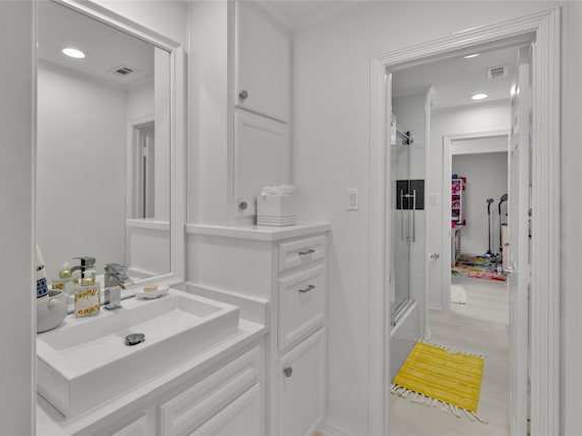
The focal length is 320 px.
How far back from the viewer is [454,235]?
694 cm

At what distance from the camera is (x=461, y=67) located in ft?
8.78

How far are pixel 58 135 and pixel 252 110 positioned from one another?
873mm

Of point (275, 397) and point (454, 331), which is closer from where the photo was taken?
point (275, 397)

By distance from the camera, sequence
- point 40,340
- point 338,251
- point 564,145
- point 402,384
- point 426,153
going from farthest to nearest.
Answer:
point 426,153, point 402,384, point 338,251, point 564,145, point 40,340

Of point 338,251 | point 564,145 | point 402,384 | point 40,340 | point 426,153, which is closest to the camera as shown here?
point 40,340

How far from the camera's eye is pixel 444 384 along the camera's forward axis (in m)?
2.34

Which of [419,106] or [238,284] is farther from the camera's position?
[419,106]

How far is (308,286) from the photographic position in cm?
169

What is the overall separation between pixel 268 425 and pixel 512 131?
6.77 ft

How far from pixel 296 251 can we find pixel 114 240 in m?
0.87

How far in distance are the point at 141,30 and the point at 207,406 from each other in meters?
1.67

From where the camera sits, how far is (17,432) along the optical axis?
10.6 inches

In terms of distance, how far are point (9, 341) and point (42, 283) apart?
3.48ft

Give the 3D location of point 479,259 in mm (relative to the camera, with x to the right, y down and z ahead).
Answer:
(4070, 906, 6898)

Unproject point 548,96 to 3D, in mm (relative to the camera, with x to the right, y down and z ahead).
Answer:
(1038, -490, 1283)

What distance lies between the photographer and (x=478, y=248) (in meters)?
7.22

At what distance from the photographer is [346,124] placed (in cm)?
177

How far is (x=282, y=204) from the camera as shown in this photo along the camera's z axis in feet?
5.46

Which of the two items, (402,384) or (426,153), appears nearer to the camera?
(402,384)

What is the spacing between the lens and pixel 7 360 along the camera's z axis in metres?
0.27

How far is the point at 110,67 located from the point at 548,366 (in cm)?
228

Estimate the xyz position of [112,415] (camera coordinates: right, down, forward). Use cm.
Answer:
(-48, 53, 86)
